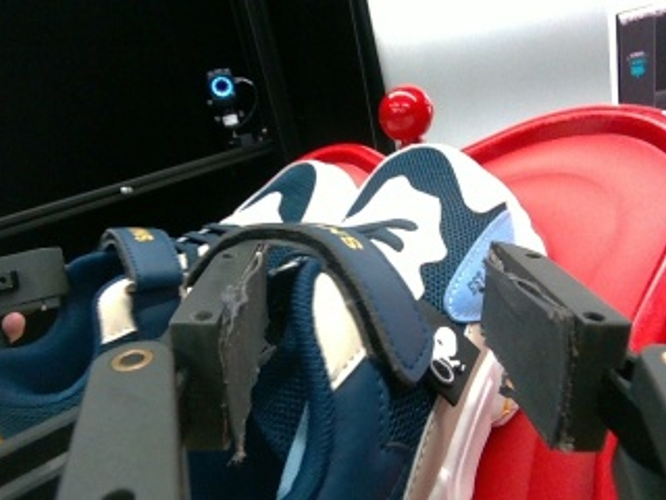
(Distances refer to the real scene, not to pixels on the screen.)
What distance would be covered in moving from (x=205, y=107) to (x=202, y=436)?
4.399 feet

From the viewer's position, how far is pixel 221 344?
0.241 ft

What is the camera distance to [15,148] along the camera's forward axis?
97.4 centimetres

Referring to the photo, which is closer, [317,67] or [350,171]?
[350,171]

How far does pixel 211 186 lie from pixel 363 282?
126.1 cm

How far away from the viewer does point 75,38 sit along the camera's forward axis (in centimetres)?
104.5

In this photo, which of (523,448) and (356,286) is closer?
(356,286)

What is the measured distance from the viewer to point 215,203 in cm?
131.1

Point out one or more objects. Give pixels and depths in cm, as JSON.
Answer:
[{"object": "red ball knob", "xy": [404, 111], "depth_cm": 25.6}]

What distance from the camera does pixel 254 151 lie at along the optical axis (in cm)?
136.3

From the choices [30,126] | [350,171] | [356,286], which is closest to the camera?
[356,286]

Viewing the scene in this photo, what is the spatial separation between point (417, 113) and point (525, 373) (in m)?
0.20

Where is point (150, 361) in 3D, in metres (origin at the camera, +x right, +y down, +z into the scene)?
(-0.028, 0.017, 0.069)

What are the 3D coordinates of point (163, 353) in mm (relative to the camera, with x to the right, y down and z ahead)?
(-27, 16, 72)

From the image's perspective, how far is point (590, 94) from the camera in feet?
4.26

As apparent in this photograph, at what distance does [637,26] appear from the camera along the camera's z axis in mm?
1180

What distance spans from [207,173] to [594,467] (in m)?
1.26

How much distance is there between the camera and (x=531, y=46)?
1331mm
